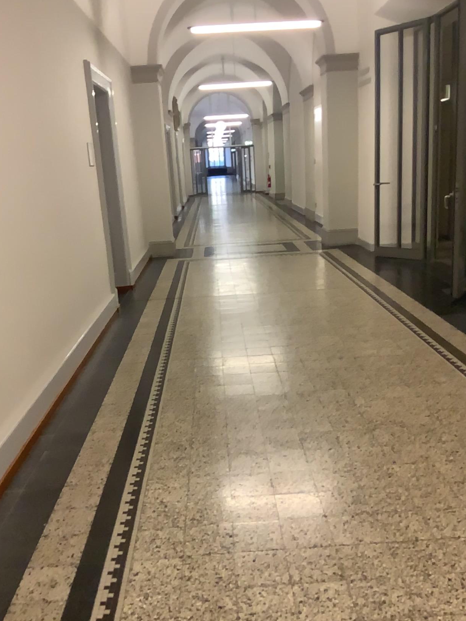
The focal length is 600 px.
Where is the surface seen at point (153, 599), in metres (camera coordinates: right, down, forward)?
(-0.28, 1.02, 2.16)

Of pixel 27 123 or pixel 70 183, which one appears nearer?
pixel 27 123

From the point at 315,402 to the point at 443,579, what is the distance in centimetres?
165

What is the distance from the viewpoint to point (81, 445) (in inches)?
132

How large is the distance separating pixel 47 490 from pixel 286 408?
4.86ft

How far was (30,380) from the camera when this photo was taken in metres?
3.57

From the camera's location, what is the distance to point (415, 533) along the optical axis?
244 centimetres

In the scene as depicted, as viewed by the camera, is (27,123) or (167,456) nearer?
(167,456)

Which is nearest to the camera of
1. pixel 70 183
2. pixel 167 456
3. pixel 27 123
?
pixel 167 456

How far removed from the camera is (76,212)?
195 inches

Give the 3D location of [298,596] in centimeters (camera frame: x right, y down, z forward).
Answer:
(23, 100, 214)

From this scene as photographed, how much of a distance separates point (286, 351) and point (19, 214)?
2.27 meters

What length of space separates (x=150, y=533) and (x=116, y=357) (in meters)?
2.45

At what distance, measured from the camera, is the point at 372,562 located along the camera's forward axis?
7.51 ft

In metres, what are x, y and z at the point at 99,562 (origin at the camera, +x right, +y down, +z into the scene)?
(-0.52, 0.98, 2.37)

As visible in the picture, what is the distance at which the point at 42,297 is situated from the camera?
153 inches

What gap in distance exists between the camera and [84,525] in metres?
2.61

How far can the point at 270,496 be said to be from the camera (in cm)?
276

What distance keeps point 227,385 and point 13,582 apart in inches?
81.4

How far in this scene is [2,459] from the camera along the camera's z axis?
2.92m

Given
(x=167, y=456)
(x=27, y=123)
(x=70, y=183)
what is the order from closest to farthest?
(x=167, y=456)
(x=27, y=123)
(x=70, y=183)

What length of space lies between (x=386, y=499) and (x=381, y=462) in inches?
13.2
